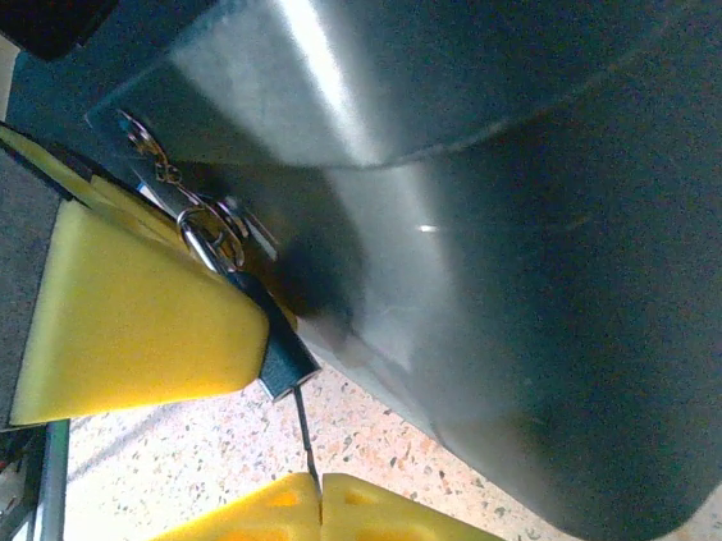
sideways offset of the padlock at 283,360 from fingertips (inches; positive means right) ... -0.3
remaining stroke from the fingertips to the padlock at 283,360 (inches) ... 0.5
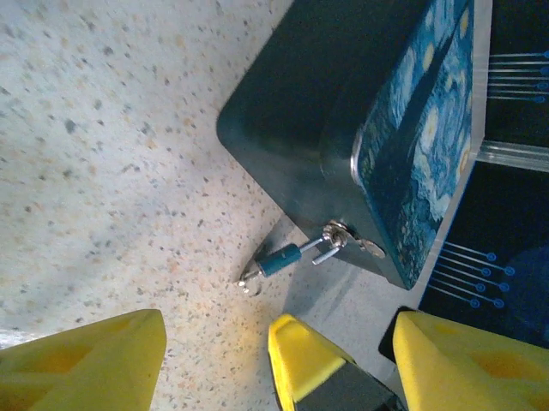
remaining stroke from the fingertips to the padlock at 281,257 (inches) ... 3.6
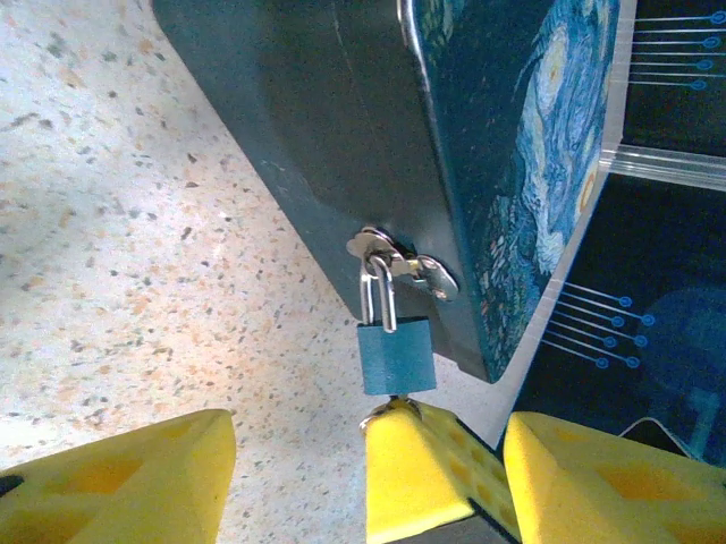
remaining stroke from the fingertips to the hasp at 429,270 (inches) ... 1.8
